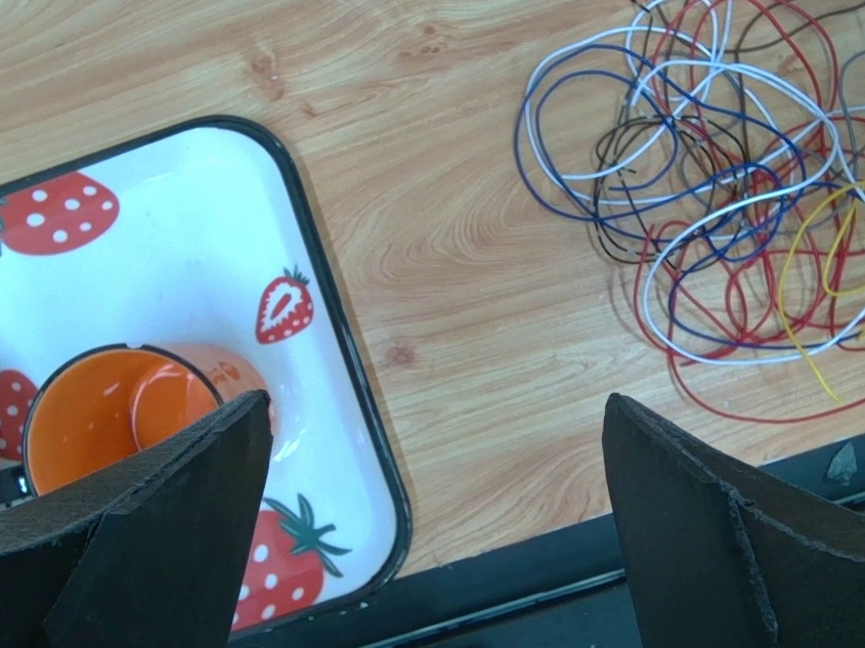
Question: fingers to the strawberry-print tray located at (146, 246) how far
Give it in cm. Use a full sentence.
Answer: Distance from the claw tips to the strawberry-print tray located at (146, 246) is estimated at 27.0cm.

